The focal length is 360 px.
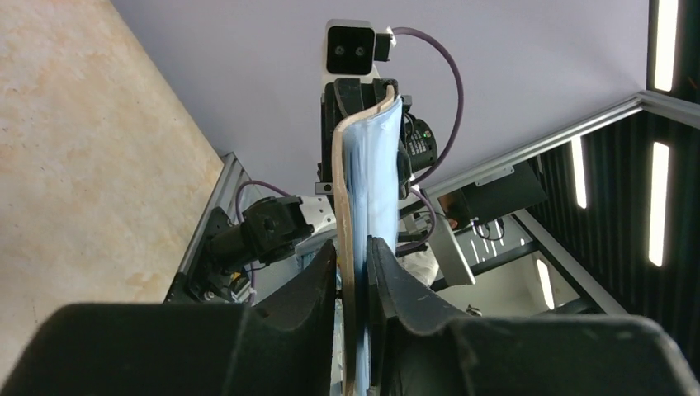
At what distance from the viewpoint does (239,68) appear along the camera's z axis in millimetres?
698

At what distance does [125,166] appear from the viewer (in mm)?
443

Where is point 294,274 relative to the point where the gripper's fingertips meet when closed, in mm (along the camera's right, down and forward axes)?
(-145, 159, 688)

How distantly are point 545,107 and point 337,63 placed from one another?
698mm

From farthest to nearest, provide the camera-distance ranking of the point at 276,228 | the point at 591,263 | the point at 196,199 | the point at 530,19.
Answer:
the point at 591,263 → the point at 530,19 → the point at 196,199 → the point at 276,228

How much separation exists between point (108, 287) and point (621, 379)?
41.8cm

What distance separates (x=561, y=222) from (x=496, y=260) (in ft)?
4.290

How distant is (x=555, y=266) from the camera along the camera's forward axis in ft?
14.575

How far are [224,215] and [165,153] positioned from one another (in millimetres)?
140

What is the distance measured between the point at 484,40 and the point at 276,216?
0.561 metres

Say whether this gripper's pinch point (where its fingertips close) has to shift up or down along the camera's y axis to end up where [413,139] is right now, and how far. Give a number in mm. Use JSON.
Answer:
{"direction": "up", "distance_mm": 84}

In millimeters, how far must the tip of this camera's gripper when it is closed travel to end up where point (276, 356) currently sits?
104

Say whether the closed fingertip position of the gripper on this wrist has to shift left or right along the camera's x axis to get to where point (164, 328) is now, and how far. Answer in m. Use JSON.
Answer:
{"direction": "left", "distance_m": 0.018}

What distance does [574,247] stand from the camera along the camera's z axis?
167.09 inches

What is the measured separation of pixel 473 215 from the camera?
3.318 ft

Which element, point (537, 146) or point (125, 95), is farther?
point (537, 146)

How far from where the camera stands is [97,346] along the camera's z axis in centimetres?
3.1

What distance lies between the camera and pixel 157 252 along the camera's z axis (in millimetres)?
433

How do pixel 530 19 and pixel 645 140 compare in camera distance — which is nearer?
pixel 530 19

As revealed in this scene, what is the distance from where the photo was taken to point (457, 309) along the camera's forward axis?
8.1 cm

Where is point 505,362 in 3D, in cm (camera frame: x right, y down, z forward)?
(1.3, 1.4, 3.1)

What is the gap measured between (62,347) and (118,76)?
0.596 meters

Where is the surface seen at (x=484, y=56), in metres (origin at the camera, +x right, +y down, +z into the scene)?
(0.270, -0.298, 0.746)

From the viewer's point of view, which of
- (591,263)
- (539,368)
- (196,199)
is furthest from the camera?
(591,263)

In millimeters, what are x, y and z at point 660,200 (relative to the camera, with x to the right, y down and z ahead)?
(2192, 14, 2535)

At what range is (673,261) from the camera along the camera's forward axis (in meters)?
2.677

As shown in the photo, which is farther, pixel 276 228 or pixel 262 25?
pixel 262 25
